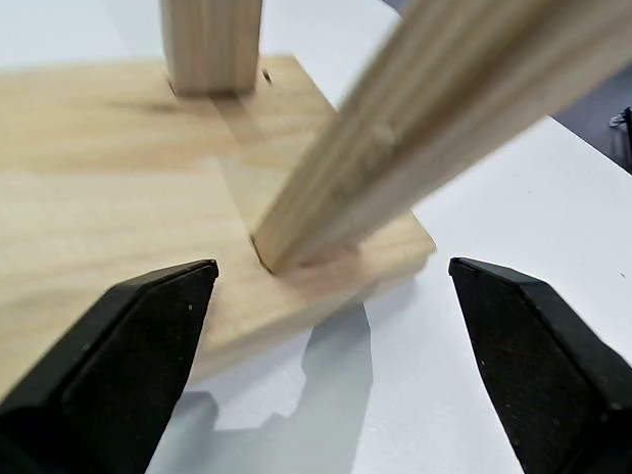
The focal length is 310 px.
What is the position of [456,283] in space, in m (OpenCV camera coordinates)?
(0.042, 0.014, 0.091)

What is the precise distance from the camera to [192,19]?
143 mm

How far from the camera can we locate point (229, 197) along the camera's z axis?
12.6cm

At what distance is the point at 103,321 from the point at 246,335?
0.172 feet

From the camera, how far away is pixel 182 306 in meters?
0.081

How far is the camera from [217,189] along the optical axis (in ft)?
0.421

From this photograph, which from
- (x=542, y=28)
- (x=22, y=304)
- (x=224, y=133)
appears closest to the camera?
(x=542, y=28)

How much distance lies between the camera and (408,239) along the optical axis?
143 mm

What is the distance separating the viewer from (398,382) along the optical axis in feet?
0.392

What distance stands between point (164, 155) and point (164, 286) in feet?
0.257

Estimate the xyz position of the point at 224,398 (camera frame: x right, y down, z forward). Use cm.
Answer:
(-3.2, 5.7, 10.9)

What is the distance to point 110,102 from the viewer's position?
0.463 feet

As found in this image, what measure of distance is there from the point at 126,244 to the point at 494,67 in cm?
11.4

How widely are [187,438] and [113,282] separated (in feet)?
0.183

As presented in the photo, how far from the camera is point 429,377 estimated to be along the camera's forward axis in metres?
0.122

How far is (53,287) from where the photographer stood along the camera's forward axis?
0.096 metres

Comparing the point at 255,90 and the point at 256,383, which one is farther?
the point at 255,90

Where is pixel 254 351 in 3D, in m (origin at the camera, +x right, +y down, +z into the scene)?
(-0.023, 0.044, 0.116)

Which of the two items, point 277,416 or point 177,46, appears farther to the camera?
point 177,46

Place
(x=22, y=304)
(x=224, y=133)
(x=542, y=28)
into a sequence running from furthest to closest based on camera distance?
(x=224, y=133) > (x=22, y=304) > (x=542, y=28)

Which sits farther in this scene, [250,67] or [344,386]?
[250,67]

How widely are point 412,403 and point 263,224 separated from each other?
0.290 feet

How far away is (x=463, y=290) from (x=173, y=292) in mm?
79
